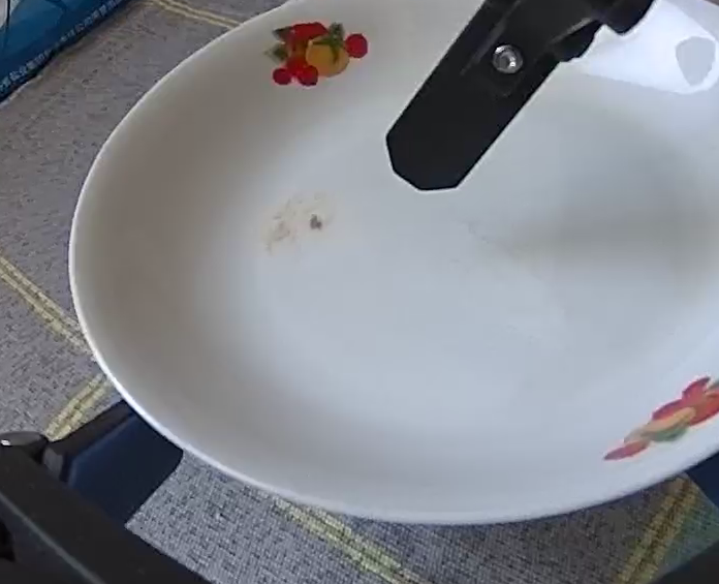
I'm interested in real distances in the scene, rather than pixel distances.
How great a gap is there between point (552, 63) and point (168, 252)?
9.3 cm

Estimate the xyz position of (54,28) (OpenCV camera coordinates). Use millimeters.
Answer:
(-145, -119, 325)

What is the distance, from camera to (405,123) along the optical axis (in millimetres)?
152

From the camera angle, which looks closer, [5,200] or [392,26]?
[392,26]

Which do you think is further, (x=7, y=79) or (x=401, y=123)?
(x=7, y=79)

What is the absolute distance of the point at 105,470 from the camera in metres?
0.12

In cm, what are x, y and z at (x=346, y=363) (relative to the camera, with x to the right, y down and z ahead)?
(-0.3, 1.5, 15.7)

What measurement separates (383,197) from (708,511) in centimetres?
11.3

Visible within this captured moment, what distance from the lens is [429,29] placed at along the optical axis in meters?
0.22

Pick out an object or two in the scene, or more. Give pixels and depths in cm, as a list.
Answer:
- plate (477,288): 16.7 cm

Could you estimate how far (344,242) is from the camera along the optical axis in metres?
0.18

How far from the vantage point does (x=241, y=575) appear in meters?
0.19

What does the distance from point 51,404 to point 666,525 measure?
181mm

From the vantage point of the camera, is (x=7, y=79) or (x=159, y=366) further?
(x=7, y=79)

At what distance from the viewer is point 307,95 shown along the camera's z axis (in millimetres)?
204

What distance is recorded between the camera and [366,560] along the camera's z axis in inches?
7.25

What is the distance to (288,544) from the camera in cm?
19.0

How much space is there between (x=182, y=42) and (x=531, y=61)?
0.24 metres
